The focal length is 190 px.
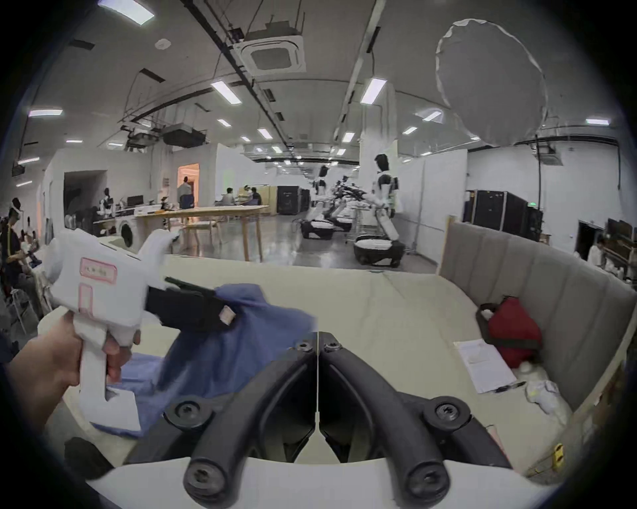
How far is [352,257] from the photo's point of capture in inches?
112.93

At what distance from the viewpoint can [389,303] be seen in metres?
0.717

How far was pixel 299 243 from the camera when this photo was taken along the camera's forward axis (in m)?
3.683

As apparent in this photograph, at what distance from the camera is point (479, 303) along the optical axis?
62.5 cm

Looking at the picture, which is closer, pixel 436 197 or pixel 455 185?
pixel 455 185

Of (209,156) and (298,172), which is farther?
(298,172)

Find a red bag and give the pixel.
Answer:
[512,329]

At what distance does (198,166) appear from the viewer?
5.792m

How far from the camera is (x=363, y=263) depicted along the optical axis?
8.303 ft

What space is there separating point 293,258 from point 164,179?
704.5cm

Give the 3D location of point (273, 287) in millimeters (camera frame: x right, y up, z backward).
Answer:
(-200, -147, -817)

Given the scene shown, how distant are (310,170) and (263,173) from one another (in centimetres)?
207.3

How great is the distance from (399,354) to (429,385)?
12.9 centimetres

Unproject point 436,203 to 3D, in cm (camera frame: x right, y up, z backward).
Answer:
(186.3, 80.4, -253.1)

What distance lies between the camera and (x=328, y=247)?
3.382 meters

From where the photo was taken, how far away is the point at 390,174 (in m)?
2.191

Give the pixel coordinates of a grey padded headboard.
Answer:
[538, 274]

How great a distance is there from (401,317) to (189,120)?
9075 mm

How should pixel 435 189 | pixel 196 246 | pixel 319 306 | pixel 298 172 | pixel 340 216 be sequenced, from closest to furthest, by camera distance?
pixel 319 306, pixel 435 189, pixel 196 246, pixel 340 216, pixel 298 172
